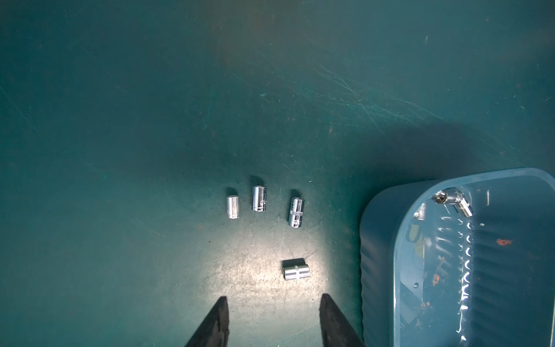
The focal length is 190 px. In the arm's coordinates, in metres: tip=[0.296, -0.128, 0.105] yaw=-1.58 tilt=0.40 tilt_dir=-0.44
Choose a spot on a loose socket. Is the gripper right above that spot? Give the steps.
Loose socket: at (296, 269)
Going straight down, the gripper lands at: (258, 225)
Gap right in the image ~ 0.035 m
Gap up in the image ~ -0.041 m
Image right, in the arm's axes = (cos(yaw), sin(yaw)) = (cos(-1.58), sin(-1.58)) = (-0.009, -1.000)
Image up, in the arm's axes = (-sin(yaw), cos(yaw)) = (1.000, -0.009)
Move = gap right * image right + gap up * image up = 0.035 * (-0.009, -1.000) + (-0.041) * (1.000, -0.009) = (-0.041, -0.035) m
Goal = tip + move = (0.296, -0.128) + (-0.041, -0.035) = (0.255, -0.163) m
Distance to move = sqrt((-0.041)**2 + (-0.035)**2) = 0.054 m
Lined up (within 0.02 m)? 0.054 >= 0.02, so no
